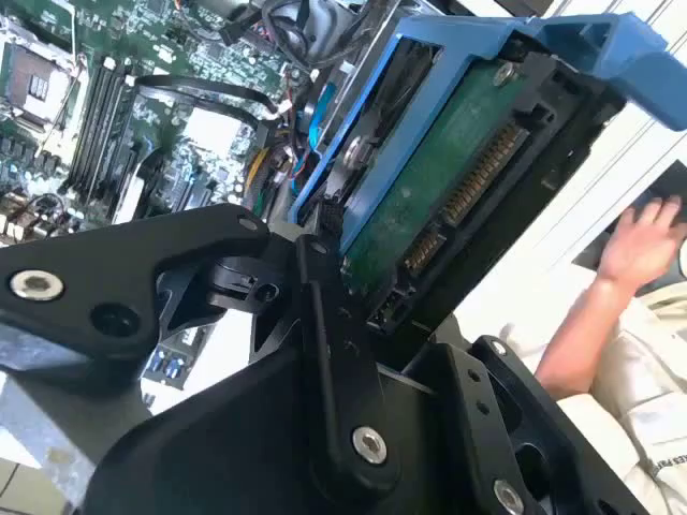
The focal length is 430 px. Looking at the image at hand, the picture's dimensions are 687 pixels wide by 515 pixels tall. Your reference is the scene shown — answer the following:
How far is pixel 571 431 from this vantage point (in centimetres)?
9.6

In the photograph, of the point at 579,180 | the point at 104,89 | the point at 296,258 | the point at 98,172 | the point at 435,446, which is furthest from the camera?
the point at 579,180

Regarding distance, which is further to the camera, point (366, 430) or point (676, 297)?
point (676, 297)

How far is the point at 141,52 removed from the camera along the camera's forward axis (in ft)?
1.255

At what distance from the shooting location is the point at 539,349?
636 mm

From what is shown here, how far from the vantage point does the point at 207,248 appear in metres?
0.091

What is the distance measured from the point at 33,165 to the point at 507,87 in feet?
1.623

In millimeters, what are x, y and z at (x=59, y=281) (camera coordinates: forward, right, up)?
(65, -43, -4)

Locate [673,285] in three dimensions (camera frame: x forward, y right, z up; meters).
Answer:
(0.702, 0.554, -0.049)

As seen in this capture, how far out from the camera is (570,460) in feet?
0.294

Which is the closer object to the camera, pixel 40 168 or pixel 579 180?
pixel 40 168

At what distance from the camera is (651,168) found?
18.31 inches

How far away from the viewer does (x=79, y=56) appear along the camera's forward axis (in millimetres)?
382

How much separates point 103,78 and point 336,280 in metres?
0.397

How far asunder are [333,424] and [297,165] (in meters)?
0.313

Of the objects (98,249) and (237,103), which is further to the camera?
(237,103)

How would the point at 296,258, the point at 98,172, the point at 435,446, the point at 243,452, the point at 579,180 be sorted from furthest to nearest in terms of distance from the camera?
the point at 579,180, the point at 98,172, the point at 296,258, the point at 435,446, the point at 243,452

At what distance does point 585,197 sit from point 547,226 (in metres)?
0.051

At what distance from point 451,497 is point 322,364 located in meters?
0.032

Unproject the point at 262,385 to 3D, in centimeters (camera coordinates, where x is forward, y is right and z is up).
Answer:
(7.2, -1.4, -2.2)

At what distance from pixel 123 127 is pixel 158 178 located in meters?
0.058

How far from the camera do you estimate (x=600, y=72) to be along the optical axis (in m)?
0.080

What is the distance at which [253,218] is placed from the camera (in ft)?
0.360
